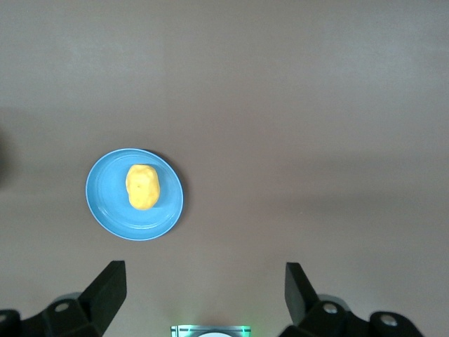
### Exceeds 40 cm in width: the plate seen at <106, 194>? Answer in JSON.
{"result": false}

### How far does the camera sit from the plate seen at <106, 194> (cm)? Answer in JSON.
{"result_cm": 56.8}

